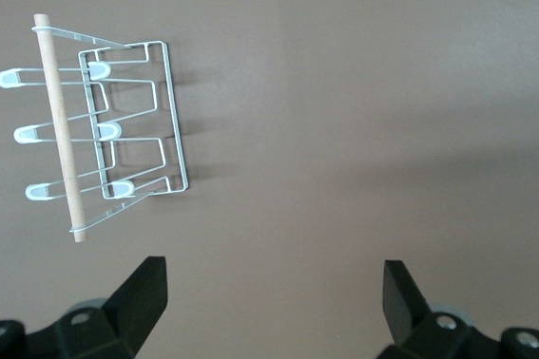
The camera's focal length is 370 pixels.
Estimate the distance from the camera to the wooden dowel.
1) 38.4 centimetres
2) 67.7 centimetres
1)
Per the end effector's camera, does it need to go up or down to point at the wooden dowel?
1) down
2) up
2)
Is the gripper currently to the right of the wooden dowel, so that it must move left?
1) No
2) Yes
2)
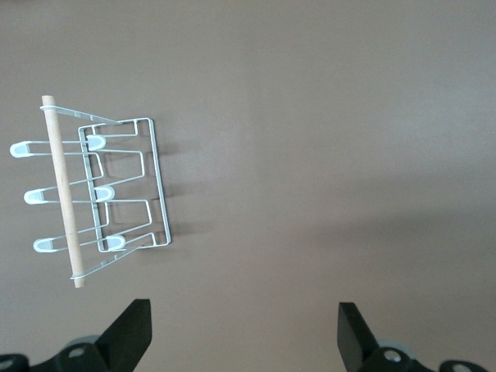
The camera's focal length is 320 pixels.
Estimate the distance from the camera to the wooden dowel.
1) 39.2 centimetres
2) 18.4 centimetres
1)
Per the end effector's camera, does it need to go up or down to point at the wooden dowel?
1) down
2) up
2)
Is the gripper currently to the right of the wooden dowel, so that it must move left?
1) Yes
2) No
1)
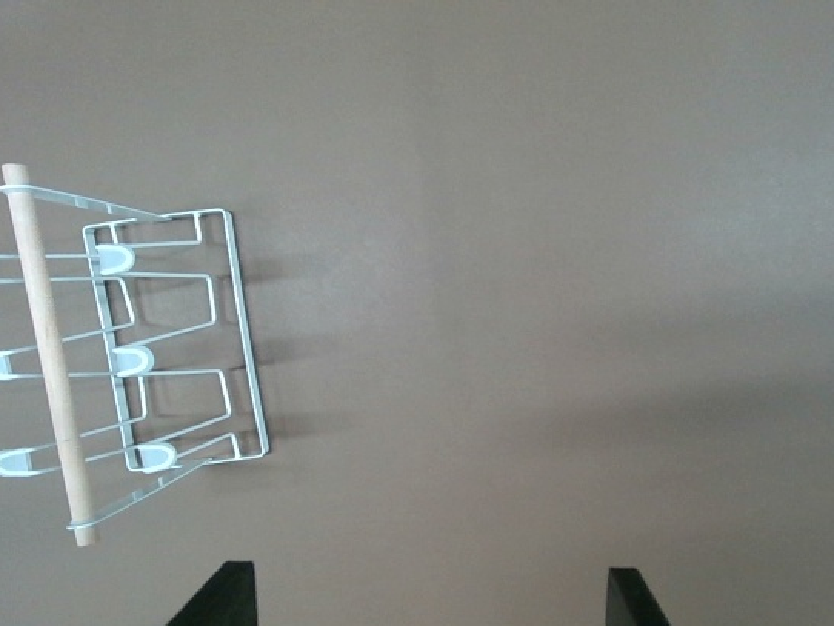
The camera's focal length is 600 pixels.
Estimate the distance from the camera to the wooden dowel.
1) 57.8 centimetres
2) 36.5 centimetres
2)
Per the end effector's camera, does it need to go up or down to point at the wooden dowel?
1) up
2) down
1)
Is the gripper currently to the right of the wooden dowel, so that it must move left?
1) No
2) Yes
2)
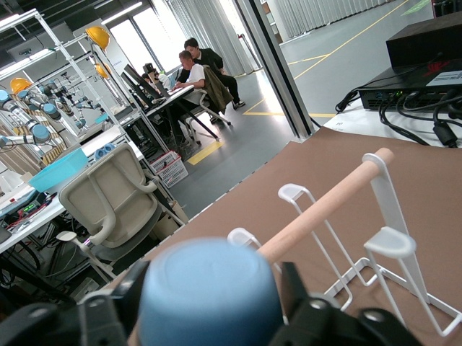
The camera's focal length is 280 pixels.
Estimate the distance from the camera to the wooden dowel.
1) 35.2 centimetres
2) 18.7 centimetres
2)
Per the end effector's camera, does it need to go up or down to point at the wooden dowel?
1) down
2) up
2)
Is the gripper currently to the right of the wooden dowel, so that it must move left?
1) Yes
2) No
2)
